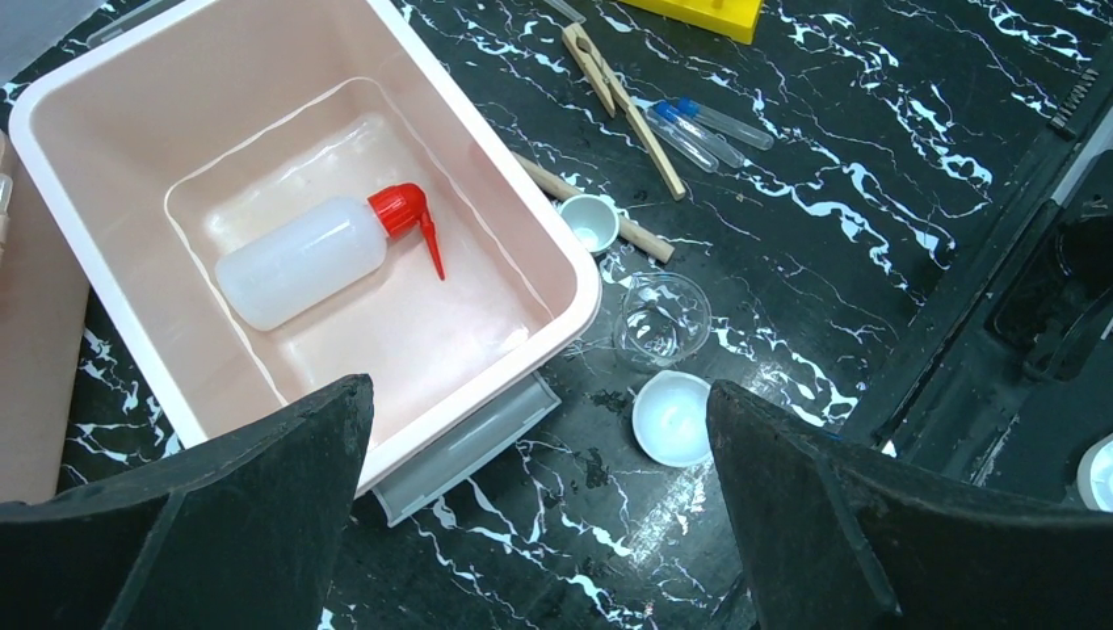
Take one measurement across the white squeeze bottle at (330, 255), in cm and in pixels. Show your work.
Physical span ≈ 14.8 cm
Endpoints: (222, 288), (434, 225)
Span in the image = sqrt((434 - 222)^2 + (288 - 225)^2) = 221 px
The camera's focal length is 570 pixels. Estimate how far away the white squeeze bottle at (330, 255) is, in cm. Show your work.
Depth = focal length * physical span / span in the image = 570 * 14.8 / 221 = 38.2 cm
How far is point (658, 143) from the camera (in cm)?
45.3
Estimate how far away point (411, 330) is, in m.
0.424
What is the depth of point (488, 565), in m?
0.389
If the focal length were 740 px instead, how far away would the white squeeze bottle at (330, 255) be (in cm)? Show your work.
Depth = focal length * physical span / span in the image = 740 * 14.8 / 221 = 49.6 cm
